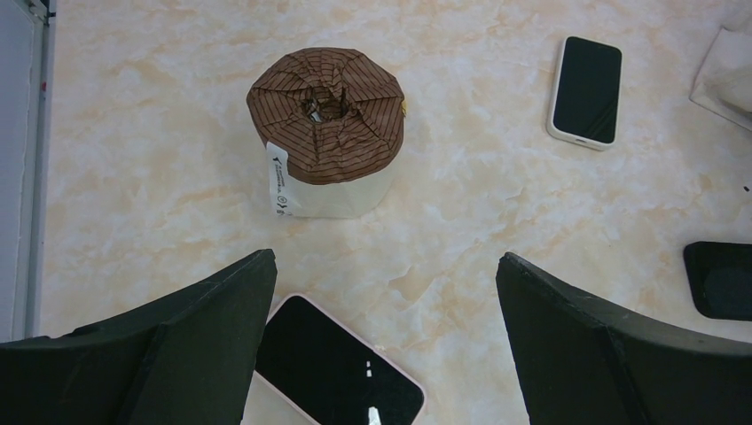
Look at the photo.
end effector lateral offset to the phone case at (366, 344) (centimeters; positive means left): 1.3
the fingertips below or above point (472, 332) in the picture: above
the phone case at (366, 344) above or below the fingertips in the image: below
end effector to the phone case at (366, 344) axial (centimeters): 4.4
